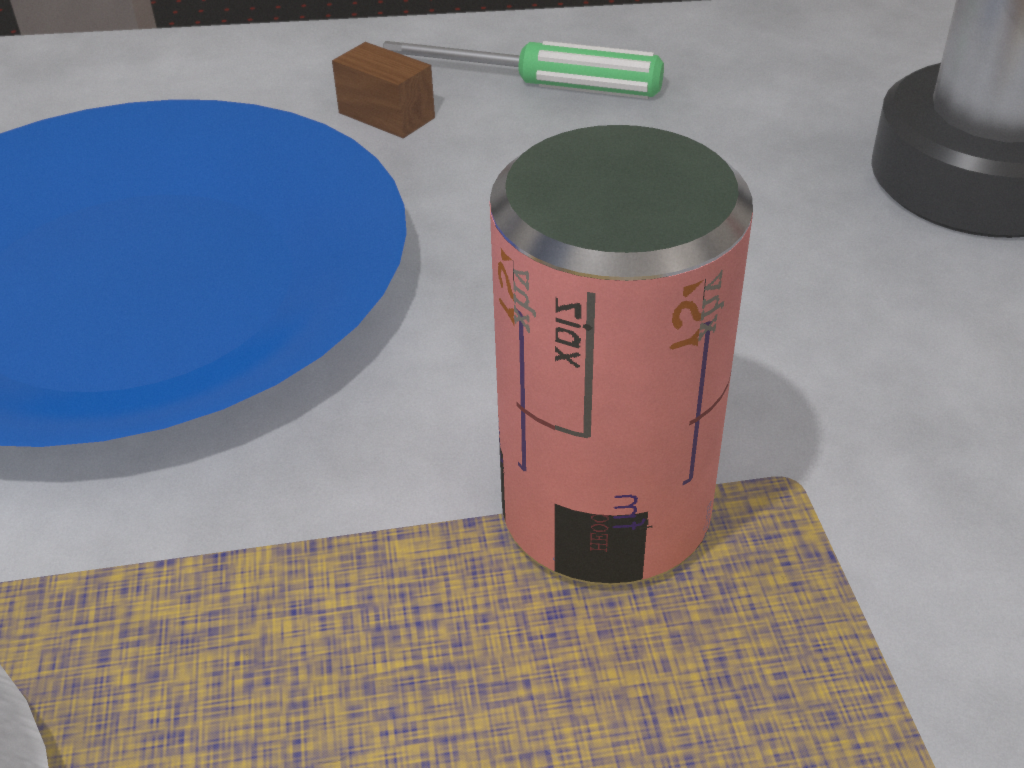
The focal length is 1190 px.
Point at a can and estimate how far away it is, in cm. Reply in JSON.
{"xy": [614, 345], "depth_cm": 29.0}
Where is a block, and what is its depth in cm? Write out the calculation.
Location: (384, 89)
Endpoints: (333, 72), (433, 107)
Size in pixels = sqrt((433 - 333)**2 + (107 - 72)**2) = 106 px
True size ~ 4.9 cm
Depth = focal length * true size / size in pixels = 1190 * 4.9 / 106 = 55.0 cm
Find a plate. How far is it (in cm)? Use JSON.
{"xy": [178, 261], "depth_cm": 47.9}
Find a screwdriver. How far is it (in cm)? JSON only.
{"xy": [564, 66], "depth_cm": 57.1}
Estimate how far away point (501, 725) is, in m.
0.324
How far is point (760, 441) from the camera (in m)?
0.403
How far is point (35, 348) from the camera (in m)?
0.441
